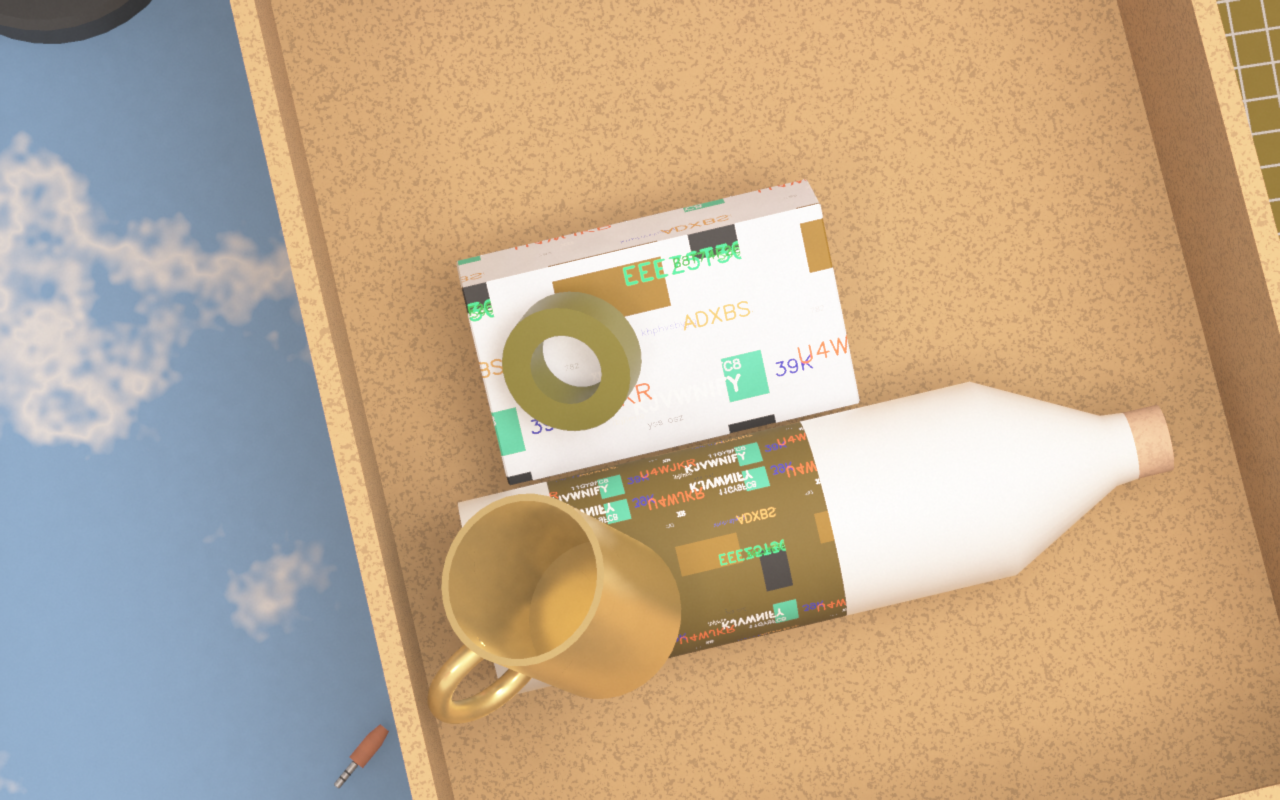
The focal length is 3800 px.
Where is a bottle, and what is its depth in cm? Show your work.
Position in the image: (861, 505)
Endpoints: (801, 421), (847, 614)
Span in pixels = sqrt((847 - 801)^2 + (614 - 421)^2) = 198 px
True span ≈ 8.7 cm
Depth = focal length * true span / span in pixels = 3800 * 8.7 / 198 = 167.0 cm
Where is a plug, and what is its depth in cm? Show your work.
Position in the image: (363, 753)
Endpoints: (336, 787), (384, 728)
Span in pixels = sqrt((384 - 336)^2 + (787 - 728)^2) = 76 px
True span ≈ 3.4 cm
Depth = focal length * true span / span in pixels = 3800 * 3.4 / 76 = 170.0 cm
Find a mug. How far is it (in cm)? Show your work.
Position in the image: (540, 600)
Endpoints: (527, 494), (560, 688)
Span in pixels = sqrt((560 - 527)^2 + (688 - 494)^2) = 197 px
True span ≈ 8.3 cm
Depth = focal length * true span / span in pixels = 3800 * 8.3 / 197 = 160.1 cm
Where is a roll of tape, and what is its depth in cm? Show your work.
Position in the image: (552, 391)
Endpoints: (534, 417), (609, 304)
Span in pixels = sqrt((609 - 534)^2 + (417 - 304)^2) = 136 px
True span ≈ 6.1 cm
Depth = focal length * true span / span in pixels = 3800 * 6.1 / 136 = 170.4 cm
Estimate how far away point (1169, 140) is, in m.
1.705
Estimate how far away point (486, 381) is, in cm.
167.1
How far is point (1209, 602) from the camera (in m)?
1.716
